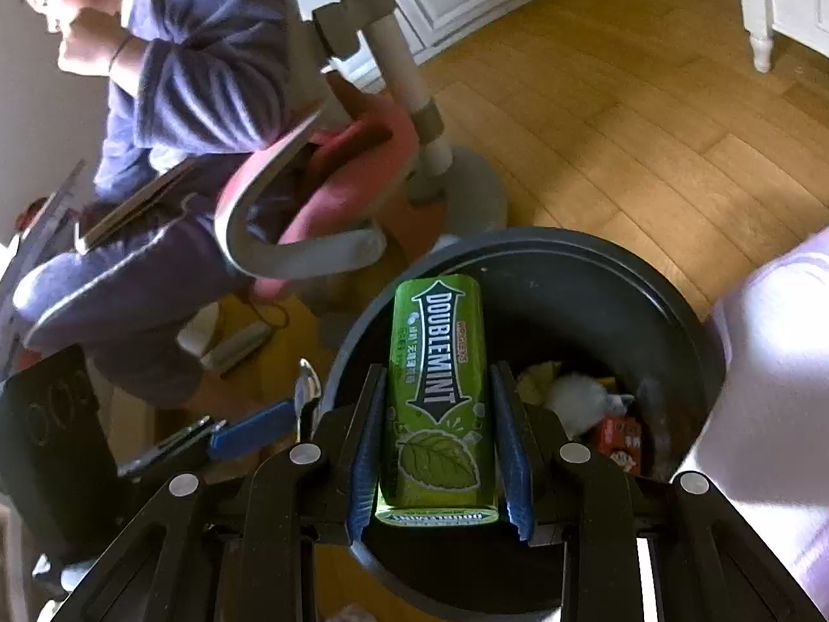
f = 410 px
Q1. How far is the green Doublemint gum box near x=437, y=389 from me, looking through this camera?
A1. 4 inches

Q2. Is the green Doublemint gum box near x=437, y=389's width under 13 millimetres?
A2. Nope

